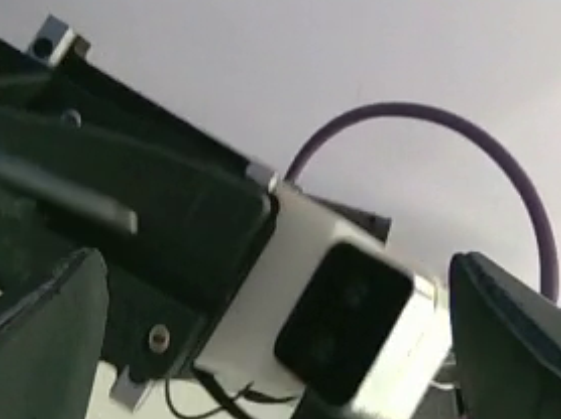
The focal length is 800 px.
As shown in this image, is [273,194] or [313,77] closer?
[273,194]

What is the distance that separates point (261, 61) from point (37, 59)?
59.1cm

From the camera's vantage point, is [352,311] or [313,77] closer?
[352,311]

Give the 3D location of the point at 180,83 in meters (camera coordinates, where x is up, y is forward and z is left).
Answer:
(0.133, 0.835, 0.104)

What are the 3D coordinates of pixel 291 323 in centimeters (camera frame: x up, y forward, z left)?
(-3.2, 23.0, -0.3)

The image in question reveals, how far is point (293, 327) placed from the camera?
9.06 inches

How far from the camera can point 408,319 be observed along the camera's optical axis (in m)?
0.210

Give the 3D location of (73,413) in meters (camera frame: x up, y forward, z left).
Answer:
(-0.033, 0.132, 0.034)

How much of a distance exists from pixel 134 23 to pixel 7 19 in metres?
0.129

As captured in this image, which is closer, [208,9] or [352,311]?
[352,311]

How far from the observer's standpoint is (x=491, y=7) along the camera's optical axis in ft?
2.494

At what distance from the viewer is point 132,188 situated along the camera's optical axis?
0.205 metres

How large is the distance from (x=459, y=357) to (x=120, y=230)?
98 mm

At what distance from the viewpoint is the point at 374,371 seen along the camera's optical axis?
0.210m

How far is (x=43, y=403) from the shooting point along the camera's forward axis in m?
0.116

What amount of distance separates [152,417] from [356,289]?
2.706 metres

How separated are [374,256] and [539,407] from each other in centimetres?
13.0

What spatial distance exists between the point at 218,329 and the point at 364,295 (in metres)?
0.042

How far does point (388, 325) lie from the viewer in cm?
21.1

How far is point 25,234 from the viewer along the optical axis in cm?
19.7

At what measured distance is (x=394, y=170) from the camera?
88.2cm
